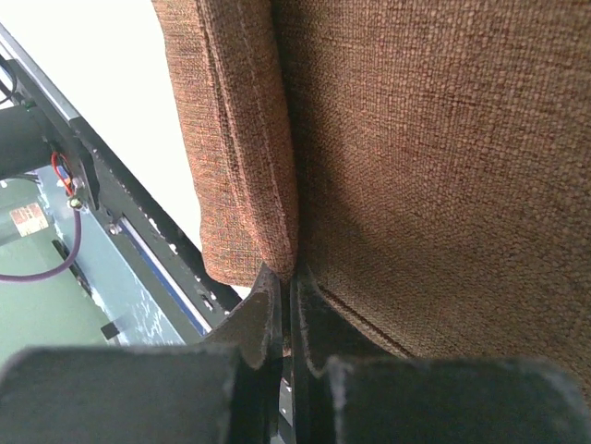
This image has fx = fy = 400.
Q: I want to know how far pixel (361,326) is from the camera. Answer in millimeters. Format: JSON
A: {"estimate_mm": 135}
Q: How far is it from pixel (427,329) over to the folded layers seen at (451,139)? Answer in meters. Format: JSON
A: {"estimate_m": 0.057}
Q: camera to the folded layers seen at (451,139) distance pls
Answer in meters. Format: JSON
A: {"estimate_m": 0.083}
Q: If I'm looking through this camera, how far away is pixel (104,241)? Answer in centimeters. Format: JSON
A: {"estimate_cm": 44.8}
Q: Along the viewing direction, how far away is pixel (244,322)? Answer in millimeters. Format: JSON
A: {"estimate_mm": 88}
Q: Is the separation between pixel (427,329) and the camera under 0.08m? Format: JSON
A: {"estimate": false}
